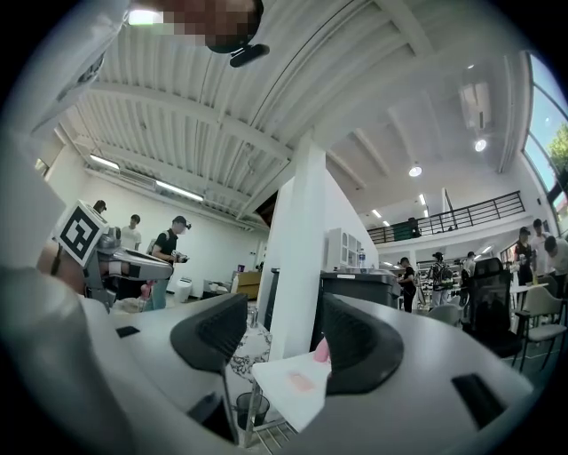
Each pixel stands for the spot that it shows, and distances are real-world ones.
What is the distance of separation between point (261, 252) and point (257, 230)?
2.633 feet

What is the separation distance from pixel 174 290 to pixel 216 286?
2.693 meters

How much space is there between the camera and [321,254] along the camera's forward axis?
1.035 meters

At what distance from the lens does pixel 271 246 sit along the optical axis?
6.070 ft

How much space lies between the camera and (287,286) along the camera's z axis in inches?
35.36

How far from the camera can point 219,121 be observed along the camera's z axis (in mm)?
1212

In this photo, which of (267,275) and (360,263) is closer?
(360,263)

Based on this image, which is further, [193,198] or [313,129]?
[193,198]

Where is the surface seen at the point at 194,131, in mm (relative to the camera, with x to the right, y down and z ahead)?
(-1318, -1425, 1489)

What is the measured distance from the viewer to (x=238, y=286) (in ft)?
6.046

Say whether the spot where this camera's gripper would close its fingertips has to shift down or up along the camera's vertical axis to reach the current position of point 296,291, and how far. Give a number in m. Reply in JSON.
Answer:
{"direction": "down", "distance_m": 0.362}

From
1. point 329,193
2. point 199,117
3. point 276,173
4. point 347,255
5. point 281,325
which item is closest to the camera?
point 281,325

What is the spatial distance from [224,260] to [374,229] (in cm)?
664.9

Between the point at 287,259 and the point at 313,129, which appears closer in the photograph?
the point at 287,259

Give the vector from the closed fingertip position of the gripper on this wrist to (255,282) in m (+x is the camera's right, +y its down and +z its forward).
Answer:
(-0.482, 0.827, 1.985)

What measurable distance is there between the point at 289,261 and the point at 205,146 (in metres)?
2.237

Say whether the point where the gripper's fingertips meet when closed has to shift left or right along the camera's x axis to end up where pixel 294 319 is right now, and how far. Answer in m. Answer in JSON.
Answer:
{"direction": "right", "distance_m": 0.067}

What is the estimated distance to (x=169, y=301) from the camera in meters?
2.466

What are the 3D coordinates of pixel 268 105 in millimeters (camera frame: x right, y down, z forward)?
(-184, -1378, 1186)

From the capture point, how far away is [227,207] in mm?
3600

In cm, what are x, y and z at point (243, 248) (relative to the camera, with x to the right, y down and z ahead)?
(-138.5, 66.6, 436.5)

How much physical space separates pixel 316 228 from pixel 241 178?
6.846 feet

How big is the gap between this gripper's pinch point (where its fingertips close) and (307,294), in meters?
0.892

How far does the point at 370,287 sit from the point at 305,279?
0.428m

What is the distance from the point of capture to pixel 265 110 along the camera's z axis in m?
1.253

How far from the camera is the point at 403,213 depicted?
15.417 ft

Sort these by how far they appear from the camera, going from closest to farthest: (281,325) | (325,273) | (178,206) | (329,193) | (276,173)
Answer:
(281,325) < (325,273) < (276,173) < (329,193) < (178,206)
